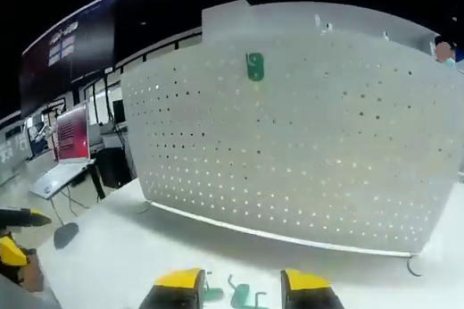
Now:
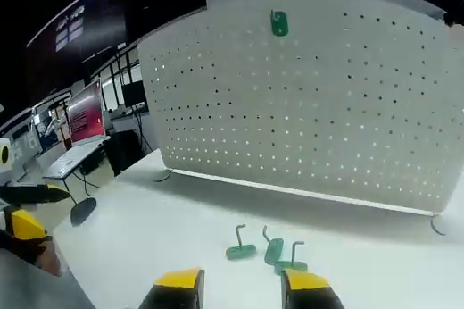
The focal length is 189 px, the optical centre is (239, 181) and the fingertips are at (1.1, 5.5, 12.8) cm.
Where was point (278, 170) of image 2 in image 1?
[252, 213]
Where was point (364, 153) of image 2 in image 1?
[338, 199]
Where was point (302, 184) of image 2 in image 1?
[273, 227]
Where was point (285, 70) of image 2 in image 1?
[261, 114]
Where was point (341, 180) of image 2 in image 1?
[313, 225]
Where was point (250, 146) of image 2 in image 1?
[226, 188]
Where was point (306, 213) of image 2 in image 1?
[276, 258]
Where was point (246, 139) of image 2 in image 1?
[222, 181]
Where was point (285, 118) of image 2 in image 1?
[259, 162]
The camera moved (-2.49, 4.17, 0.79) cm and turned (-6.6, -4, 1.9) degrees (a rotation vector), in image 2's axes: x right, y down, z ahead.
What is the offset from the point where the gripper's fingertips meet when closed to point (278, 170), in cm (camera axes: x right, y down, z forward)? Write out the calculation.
In image 1: (252, 213)
Lens distortion: too large to triangulate
Depth ≈ 35.9 cm
Right of the camera = (x - centre x) · depth / focal length = (278 - 239) · 35.9 / 189 = 7.4 cm
Down from the camera = (y - centre y) · depth / focal length = (170 - 181) · 35.9 / 189 = -2.1 cm
Offset = (right, down, depth) - fingertips = (7.4, -2.1, 35.9) - (1.1, 5.5, 12.8) = (6.3, -7.6, 23.1) cm
If I closed now, would that point be between the fingertips? no
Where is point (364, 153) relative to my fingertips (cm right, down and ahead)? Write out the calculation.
In image 1: (338, 199)
Lens distortion: too large to triangulate
Depth ≈ 26.3 cm
Right of the camera ≈ 20.7 cm
Down from the camera ≈ -4.8 cm
Offset = (right, down, depth) - fingertips = (20.7, -4.8, 26.3) - (1.1, 5.5, 12.8) = (19.6, -10.3, 13.5) cm
If I closed now, would that point be between the fingertips? no
